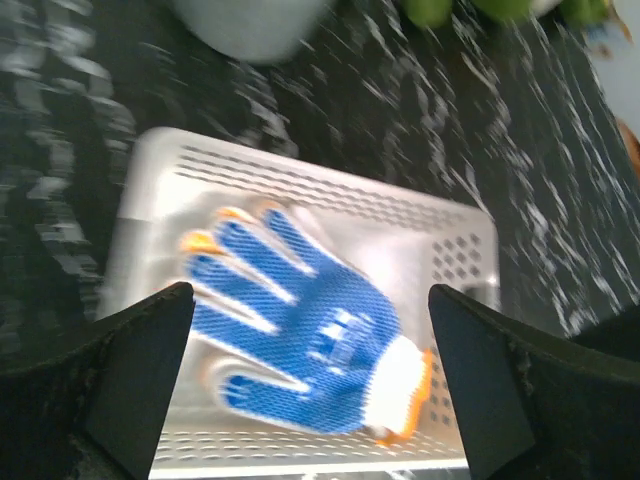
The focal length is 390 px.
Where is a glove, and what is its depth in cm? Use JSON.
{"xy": [281, 304], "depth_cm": 30.2}
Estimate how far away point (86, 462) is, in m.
0.082
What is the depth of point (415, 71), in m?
0.465
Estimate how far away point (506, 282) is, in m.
0.461
